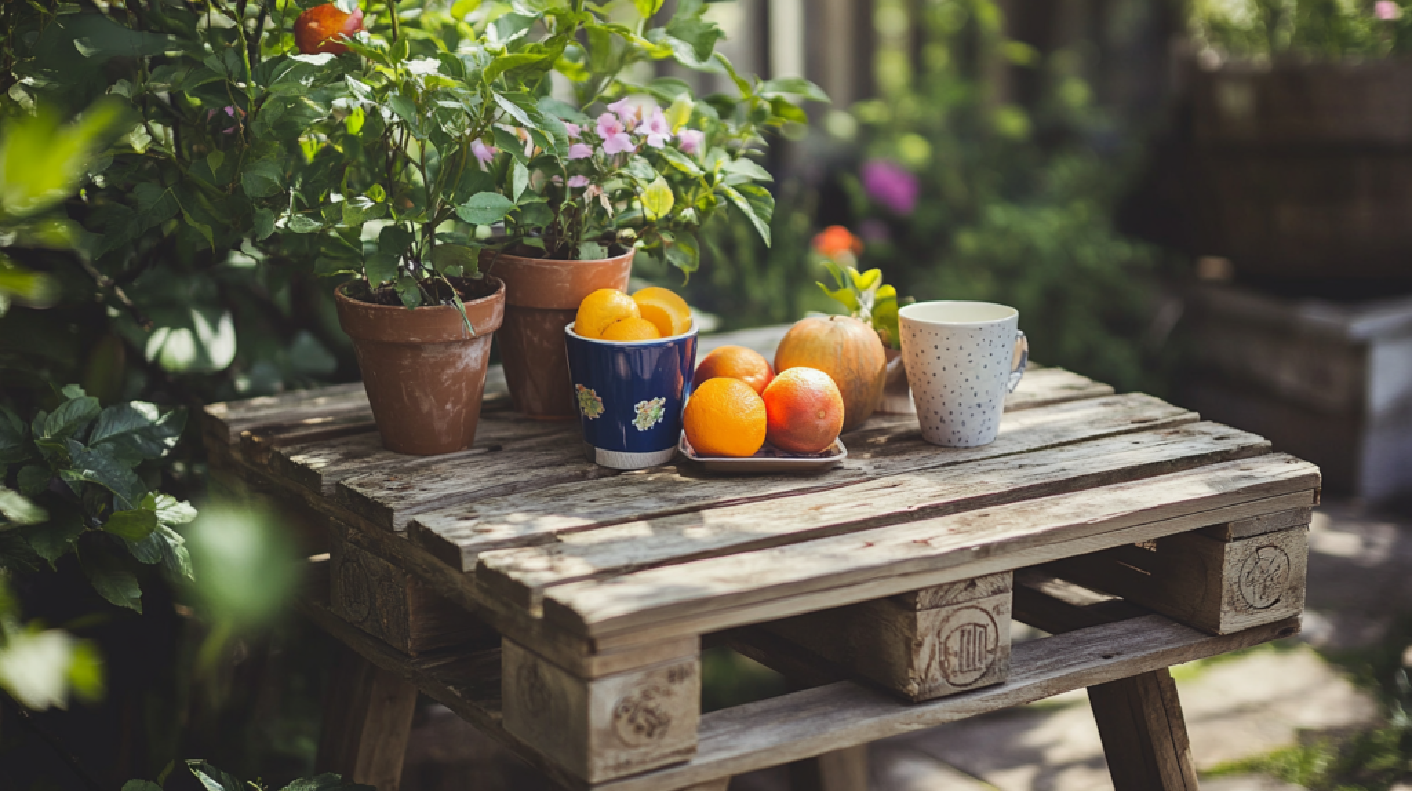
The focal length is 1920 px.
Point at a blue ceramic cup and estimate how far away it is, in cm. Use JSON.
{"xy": [632, 397], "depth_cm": 145.0}
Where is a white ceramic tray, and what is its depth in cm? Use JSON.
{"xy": [768, 460], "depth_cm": 145.1}
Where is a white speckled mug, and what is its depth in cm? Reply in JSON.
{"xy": [961, 367], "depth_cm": 149.8}
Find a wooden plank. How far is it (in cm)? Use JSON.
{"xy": [856, 506], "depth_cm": 139.0}
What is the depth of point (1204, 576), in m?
1.462
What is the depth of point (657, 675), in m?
1.241
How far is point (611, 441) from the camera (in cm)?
147.2
